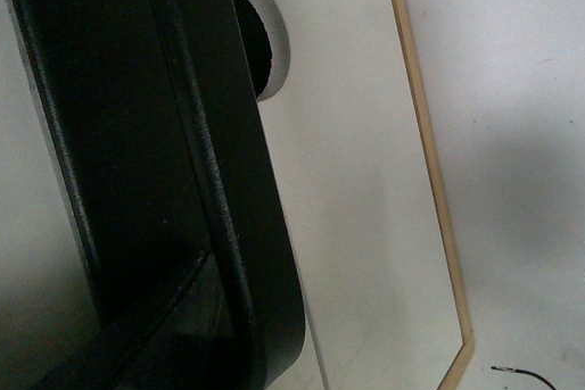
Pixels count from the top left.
**Question:** how far sideways is the handle located at (140, 85) from the tool tip
(in cm) Use signs: + is right.
**Answer:** -4.8

